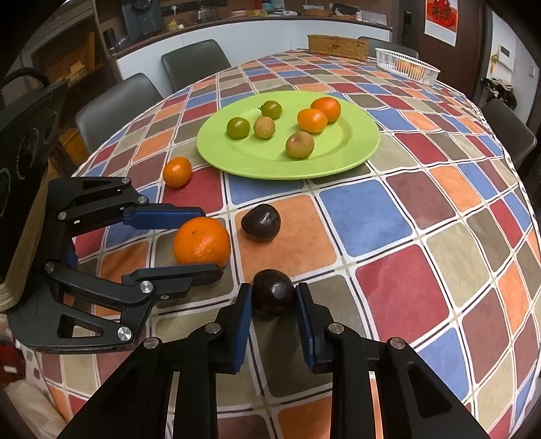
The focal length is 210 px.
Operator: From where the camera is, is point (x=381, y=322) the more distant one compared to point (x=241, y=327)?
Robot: yes
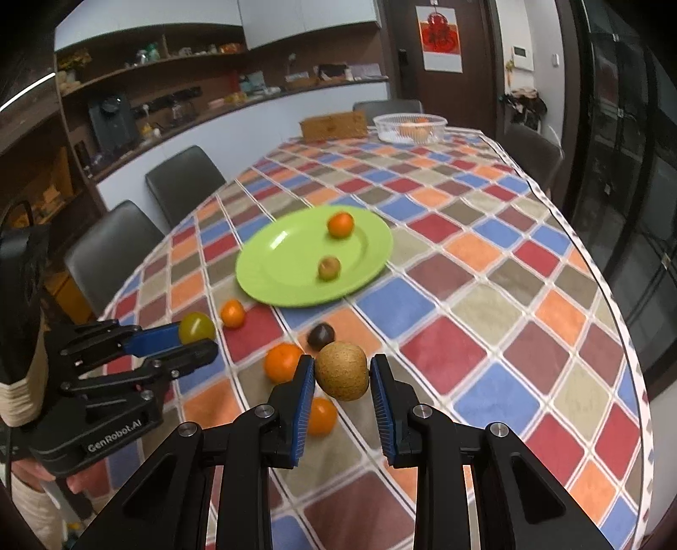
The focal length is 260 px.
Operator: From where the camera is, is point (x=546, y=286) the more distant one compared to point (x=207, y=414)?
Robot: yes
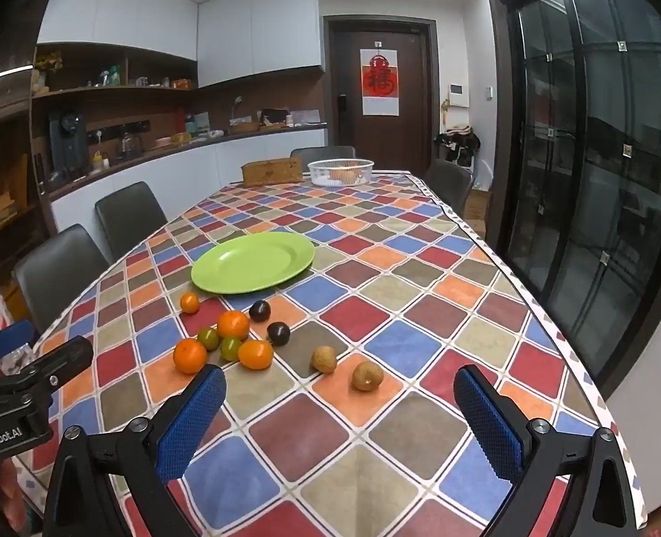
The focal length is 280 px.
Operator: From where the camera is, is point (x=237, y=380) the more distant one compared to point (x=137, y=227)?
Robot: no
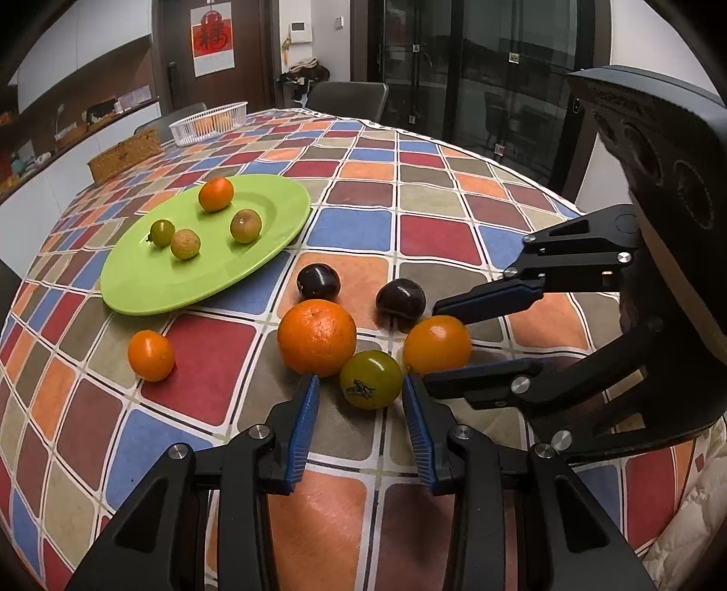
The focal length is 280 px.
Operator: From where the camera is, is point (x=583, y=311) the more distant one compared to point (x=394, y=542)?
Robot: yes
